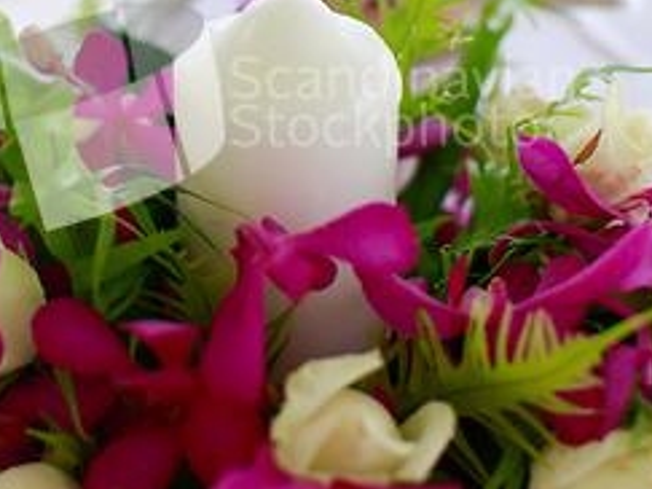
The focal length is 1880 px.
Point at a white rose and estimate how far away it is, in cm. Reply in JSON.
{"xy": [355, 428], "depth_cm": 48.3}
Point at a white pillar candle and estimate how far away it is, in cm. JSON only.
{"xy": [288, 138], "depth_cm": 54.2}
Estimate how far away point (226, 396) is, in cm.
49.1
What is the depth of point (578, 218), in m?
0.568
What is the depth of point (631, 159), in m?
0.574
